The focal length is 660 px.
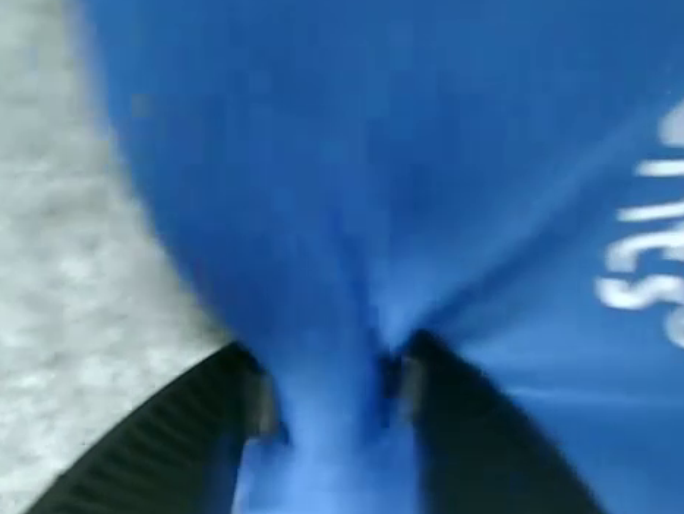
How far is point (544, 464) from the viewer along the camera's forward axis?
0.093 meters

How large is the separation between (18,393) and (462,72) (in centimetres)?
9.5

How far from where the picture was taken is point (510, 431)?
0.328 ft

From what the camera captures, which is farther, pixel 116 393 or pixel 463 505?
pixel 116 393

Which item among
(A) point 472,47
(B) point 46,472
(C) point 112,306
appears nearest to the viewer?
(A) point 472,47

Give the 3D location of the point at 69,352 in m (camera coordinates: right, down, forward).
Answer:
(-0.048, 0.017, 0.115)

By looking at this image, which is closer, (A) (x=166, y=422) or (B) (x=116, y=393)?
(A) (x=166, y=422)

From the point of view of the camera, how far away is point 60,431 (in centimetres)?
12.7

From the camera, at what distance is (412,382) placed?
11.2 centimetres

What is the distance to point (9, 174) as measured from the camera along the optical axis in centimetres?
9.3

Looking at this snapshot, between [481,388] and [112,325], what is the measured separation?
63 millimetres

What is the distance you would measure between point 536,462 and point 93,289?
0.239 feet

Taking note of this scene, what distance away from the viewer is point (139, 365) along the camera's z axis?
0.119 meters

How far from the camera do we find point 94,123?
8.9 cm

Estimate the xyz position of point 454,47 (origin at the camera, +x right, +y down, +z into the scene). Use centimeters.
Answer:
(1.4, -2.6, 8.3)

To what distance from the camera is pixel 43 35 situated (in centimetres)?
8.2
